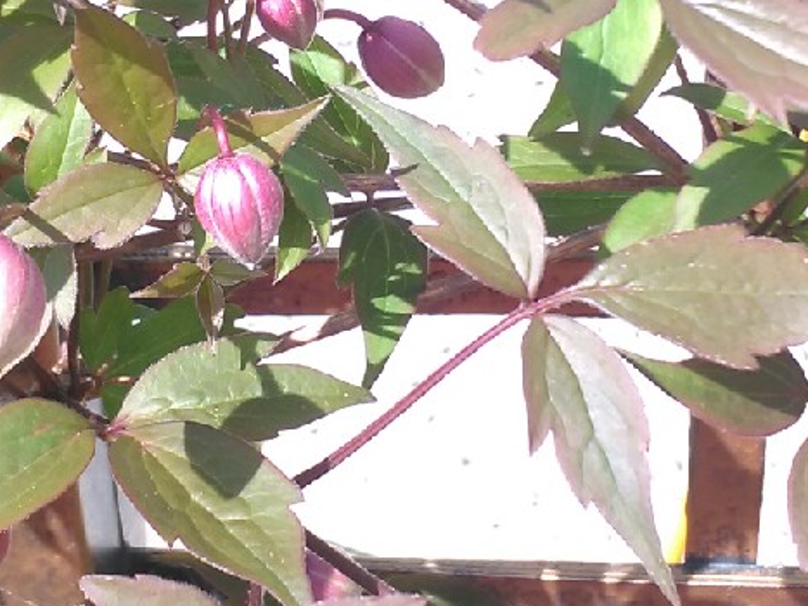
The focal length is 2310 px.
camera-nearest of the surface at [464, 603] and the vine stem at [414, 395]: the vine stem at [414, 395]
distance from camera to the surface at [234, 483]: 40.6 cm
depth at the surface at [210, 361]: 42.5 cm
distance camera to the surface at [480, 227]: 41.6 cm
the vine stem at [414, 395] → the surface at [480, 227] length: 3.6 cm
